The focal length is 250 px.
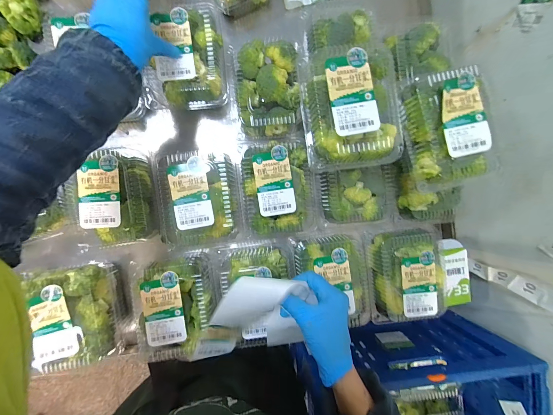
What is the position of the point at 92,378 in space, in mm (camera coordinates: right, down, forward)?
(-977, 909, 1354)

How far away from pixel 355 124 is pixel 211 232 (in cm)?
29.9

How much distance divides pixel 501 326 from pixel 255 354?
0.538 m

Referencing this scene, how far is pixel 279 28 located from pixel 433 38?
293 mm

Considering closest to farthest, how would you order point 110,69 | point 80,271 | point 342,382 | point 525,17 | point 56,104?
point 56,104 < point 110,69 < point 342,382 < point 80,271 < point 525,17

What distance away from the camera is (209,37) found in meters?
0.420

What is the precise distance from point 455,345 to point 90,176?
73.1cm

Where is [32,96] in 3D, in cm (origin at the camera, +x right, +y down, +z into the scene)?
(-22.2, -10.1, 23.2)

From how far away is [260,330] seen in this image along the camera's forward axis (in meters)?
0.416

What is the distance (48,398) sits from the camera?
4.353ft

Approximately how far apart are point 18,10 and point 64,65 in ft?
1.168

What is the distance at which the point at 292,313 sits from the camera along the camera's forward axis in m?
0.331

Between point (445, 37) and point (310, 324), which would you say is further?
point (445, 37)

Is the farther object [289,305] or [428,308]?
[428,308]

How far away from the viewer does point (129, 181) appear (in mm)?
408

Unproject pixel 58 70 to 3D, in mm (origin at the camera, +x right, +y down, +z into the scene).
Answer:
(-218, -136, 254)

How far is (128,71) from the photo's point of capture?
0.290 meters

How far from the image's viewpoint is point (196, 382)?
450mm

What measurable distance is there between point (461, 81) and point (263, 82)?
0.290 meters

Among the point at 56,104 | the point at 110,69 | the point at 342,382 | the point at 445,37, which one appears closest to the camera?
the point at 56,104

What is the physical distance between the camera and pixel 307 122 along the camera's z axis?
1.277ft

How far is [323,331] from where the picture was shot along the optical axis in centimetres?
32.1

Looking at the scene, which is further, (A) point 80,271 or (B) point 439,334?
(B) point 439,334
